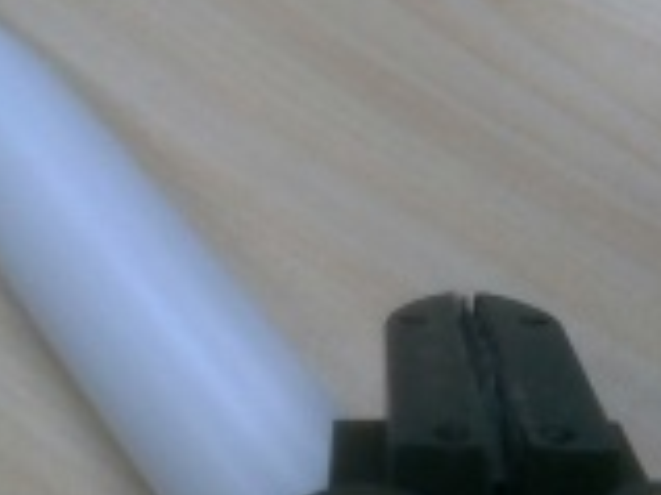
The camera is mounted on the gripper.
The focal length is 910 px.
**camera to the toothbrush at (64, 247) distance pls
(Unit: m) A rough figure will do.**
~0.14 meters

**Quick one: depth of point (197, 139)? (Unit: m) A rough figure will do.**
~0.16 meters

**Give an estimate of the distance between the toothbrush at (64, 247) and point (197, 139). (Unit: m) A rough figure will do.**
~0.03 meters

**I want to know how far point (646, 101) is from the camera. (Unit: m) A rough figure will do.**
~0.16 meters

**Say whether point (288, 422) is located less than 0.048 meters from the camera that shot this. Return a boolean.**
false

